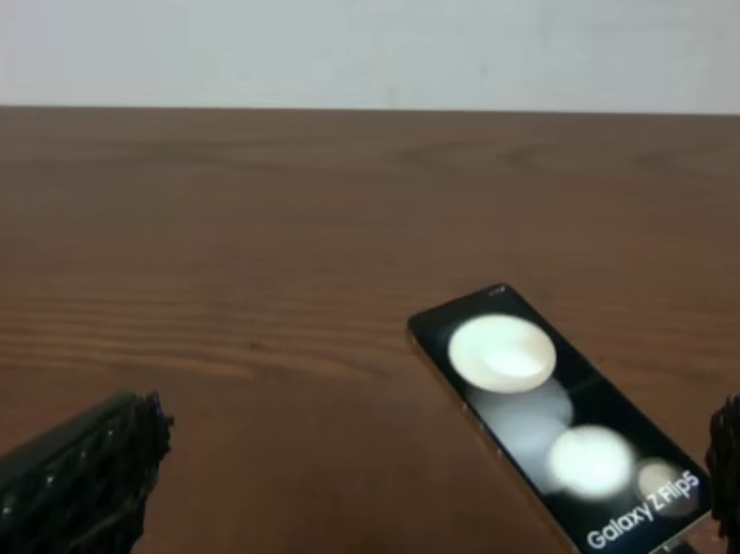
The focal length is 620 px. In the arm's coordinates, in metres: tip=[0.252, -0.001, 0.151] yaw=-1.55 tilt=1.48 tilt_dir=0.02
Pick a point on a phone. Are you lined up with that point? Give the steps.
Phone: pixel (618, 488)
Going straight down, the gripper lands: below the image
Gap right in the image: about 0.077 m
Gap up in the image: about 0.095 m
Image right, in the arm's axes = (cos(yaw), sin(yaw)) = (cos(-1.55), sin(-1.55)) = (0.021, -1.000)
Image up, in the arm's axes = (-sin(yaw), cos(yaw)) = (1.000, 0.021)
Move = gap right * image right + gap up * image up = 0.077 * (0.021, -1.000) + 0.095 * (1.000, 0.021) = (0.097, -0.075) m
New position = tip + move = (0.252, -0.001) + (0.097, -0.075) = (0.349, -0.076) m
Distance to move = sqrt(0.097^2 + (-0.075)^2) = 0.123 m
Lined up (within 0.02 m)? 0.123 >= 0.02, so no
